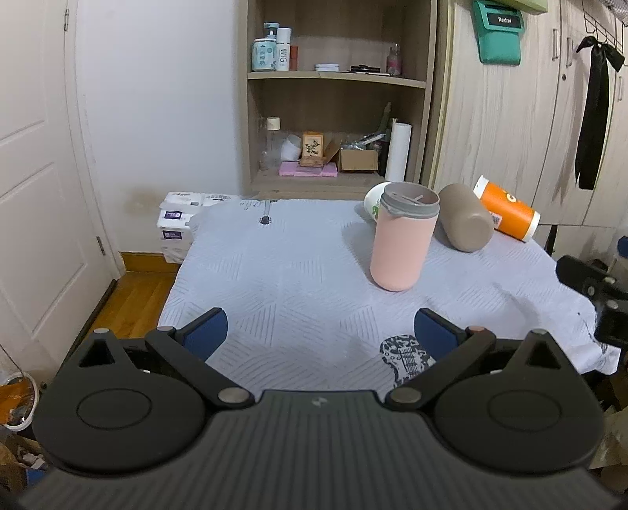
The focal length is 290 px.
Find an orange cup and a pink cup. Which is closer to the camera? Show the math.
Orange cup: at (515, 218), depth ≈ 43.2 cm
Pink cup: at (408, 206), depth ≈ 27.1 cm
Compare the depths: 27.1 < 43.2
Answer: pink cup
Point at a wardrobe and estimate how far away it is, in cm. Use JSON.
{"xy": [509, 126], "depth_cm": 63.8}
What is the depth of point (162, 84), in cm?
91.5
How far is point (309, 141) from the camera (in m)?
0.927
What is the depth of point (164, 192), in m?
1.172
